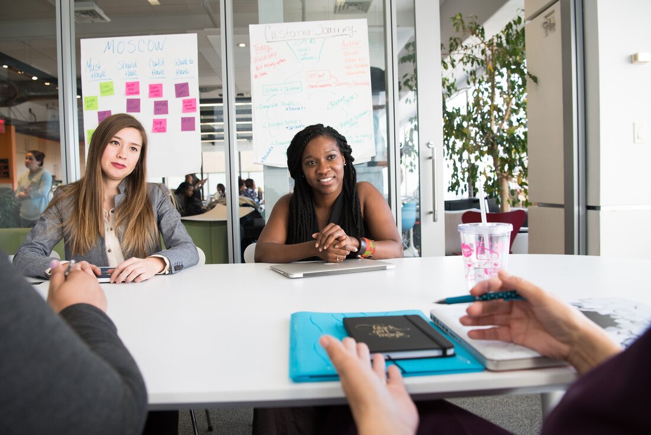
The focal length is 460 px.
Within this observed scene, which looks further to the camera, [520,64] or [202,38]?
[520,64]

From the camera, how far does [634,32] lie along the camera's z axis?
299cm

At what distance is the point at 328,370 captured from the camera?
0.63m

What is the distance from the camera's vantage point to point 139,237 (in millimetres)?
1848

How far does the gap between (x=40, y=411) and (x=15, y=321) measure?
0.31ft

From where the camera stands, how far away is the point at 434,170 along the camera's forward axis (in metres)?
3.10

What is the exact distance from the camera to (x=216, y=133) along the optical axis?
3193mm

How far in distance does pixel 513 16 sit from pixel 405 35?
2981mm

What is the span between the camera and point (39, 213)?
334 centimetres

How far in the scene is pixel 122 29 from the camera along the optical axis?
3225 mm

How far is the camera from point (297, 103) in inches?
123

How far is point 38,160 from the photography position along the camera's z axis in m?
3.31

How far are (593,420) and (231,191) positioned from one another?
294 cm

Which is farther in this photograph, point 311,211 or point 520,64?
point 520,64

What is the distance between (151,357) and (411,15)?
3.06 meters

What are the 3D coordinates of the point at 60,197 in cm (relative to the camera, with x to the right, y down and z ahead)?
(-110, -8, 189)

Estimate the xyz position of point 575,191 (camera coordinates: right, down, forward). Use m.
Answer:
(1.76, -0.19, 3.21)

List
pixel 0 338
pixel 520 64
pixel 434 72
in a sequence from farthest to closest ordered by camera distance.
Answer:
pixel 520 64
pixel 434 72
pixel 0 338

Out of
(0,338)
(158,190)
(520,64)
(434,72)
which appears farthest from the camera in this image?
(520,64)

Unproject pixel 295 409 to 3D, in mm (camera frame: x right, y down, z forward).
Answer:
(-71, 449, 1066)

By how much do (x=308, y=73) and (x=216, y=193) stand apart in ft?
3.43

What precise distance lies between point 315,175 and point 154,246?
0.76 metres

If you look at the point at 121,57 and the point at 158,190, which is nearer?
the point at 158,190
